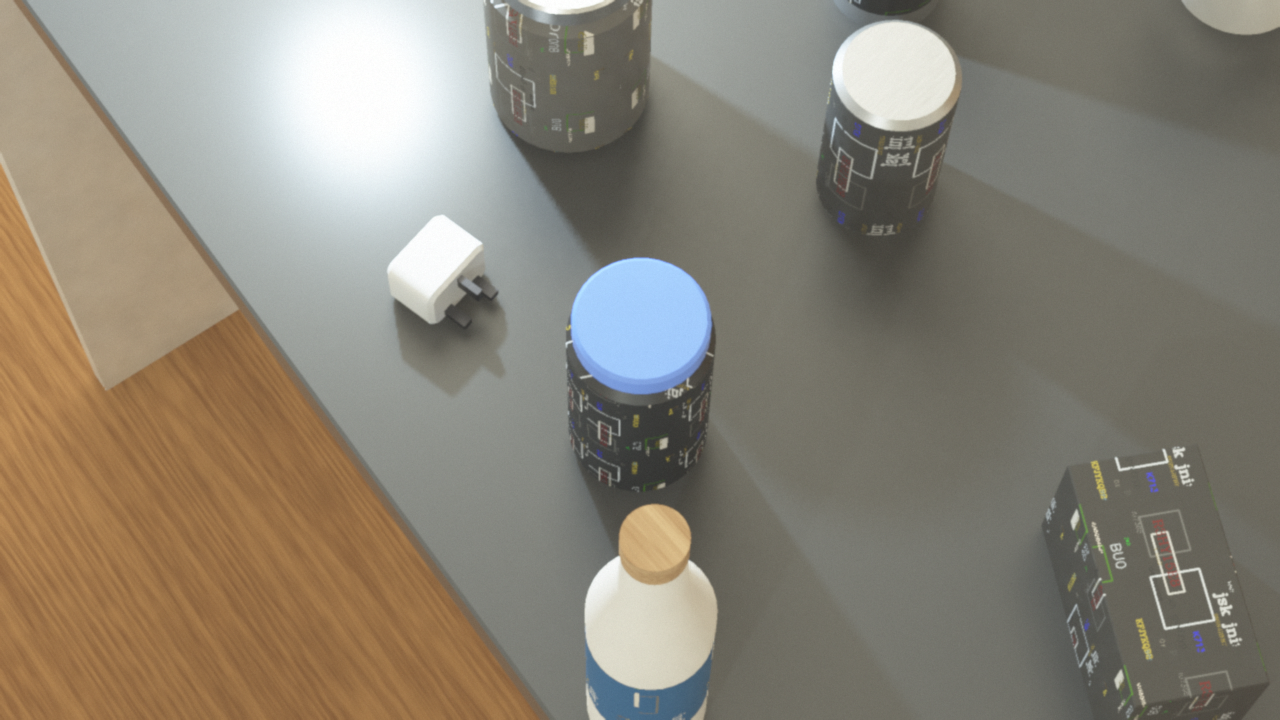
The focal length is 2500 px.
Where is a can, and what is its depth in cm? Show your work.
Pixel: (887, 126)
Edge pixels: (826, 113), (947, 143)
Apparent span = √((947 − 826)² + (143 − 113)²) = 125 px
True span ≈ 6.4 cm
Depth = focal length × true span / apparent span = 2500 × 6.4 / 125 = 128.0 cm
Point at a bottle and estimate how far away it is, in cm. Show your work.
Pixel: (650, 625)
Edge pixels: (585, 612), (716, 612)
Apparent span = 716 − 585 = 131 px
True span ≈ 5.9 cm
Depth = focal length × true span / apparent span = 2500 × 5.9 / 131 = 112.6 cm
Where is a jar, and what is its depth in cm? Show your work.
Pixel: (639, 374)
Edge pixels: (567, 374), (712, 374)
Apparent span = 712 − 567 = 145 px
True span ≈ 7.0 cm
Depth = focal length × true span / apparent span = 2500 × 7.0 / 145 = 120.7 cm
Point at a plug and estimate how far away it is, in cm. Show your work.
Pixel: (440, 272)
Edge pixels: (414, 311), (478, 241)
Apparent span = √((478 − 414)² + (311 − 241)²) = 95 px
True span ≈ 5.0 cm
Depth = focal length × true span / apparent span = 2500 × 5.0 / 95 = 131.6 cm
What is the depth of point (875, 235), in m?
1.364
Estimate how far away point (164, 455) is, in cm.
229.2
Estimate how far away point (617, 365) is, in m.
1.184
